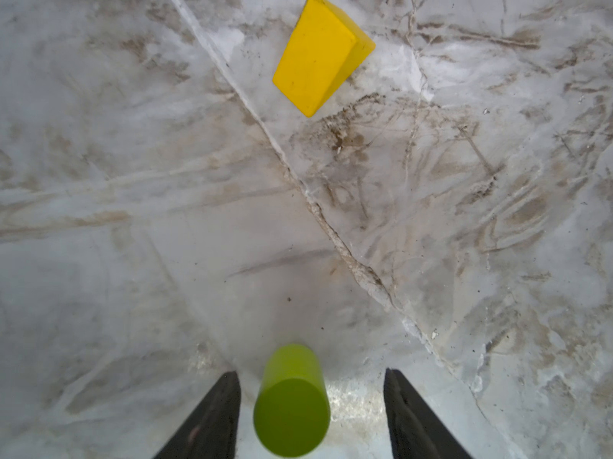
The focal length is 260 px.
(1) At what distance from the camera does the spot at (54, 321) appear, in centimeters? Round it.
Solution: About 13 cm
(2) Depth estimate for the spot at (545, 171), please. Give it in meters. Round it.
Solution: About 0.15 m
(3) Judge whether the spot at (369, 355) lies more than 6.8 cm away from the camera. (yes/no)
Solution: Yes
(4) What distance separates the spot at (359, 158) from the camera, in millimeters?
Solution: About 148 mm
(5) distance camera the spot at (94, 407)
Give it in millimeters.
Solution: About 129 mm
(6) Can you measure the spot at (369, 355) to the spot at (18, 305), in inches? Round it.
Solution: About 7 in
